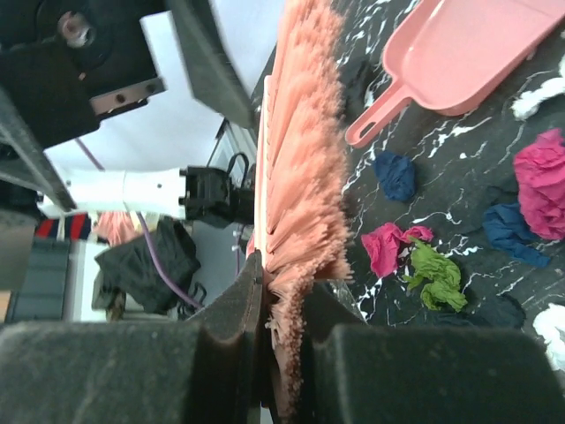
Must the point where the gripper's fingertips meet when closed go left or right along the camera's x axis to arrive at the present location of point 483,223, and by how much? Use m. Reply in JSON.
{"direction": "right", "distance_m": 0.171}

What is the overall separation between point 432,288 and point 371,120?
0.612 feet

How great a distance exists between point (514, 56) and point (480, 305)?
0.21 meters

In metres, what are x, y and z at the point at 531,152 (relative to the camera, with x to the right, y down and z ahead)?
(0.178, -0.045, 0.246)

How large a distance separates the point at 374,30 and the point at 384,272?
0.31 meters

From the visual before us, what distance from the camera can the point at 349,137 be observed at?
0.39 meters

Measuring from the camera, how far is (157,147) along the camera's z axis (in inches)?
31.85

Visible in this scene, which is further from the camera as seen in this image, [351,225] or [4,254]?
[4,254]

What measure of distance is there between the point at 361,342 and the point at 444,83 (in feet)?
1.24

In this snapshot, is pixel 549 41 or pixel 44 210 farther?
pixel 44 210

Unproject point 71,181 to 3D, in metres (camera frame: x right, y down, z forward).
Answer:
(-0.294, -0.047, 0.476)

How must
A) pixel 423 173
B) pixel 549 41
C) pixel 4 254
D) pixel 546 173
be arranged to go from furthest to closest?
pixel 4 254, pixel 423 173, pixel 549 41, pixel 546 173

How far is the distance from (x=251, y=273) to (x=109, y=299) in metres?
2.41

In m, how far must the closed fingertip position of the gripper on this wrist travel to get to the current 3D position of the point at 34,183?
0.12

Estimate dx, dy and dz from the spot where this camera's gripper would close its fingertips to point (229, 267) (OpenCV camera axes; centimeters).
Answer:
(-10.6, 8.3, 54.0)

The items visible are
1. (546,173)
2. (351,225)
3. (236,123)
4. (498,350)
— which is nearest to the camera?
(498,350)

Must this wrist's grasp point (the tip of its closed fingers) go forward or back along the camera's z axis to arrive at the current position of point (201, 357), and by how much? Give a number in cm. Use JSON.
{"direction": "back", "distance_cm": 11.0}

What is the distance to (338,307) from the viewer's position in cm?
8.8

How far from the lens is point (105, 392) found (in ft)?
0.10

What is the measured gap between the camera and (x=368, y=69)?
17.48 inches

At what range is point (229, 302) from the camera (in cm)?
9.1

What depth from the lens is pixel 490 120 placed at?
0.31 m

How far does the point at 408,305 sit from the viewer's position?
347mm

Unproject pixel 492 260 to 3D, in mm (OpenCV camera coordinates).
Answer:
(176, 37, 288)

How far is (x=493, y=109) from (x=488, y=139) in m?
0.03

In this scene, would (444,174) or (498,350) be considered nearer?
(498,350)

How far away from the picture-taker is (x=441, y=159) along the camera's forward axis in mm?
340
